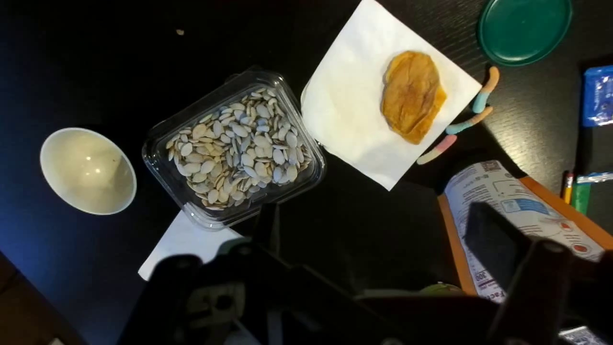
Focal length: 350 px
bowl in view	true
